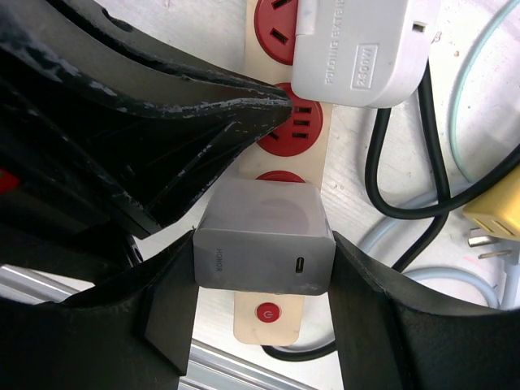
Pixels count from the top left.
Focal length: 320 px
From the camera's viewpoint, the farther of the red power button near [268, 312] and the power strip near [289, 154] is the red power button.
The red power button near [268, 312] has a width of 1.5 cm.
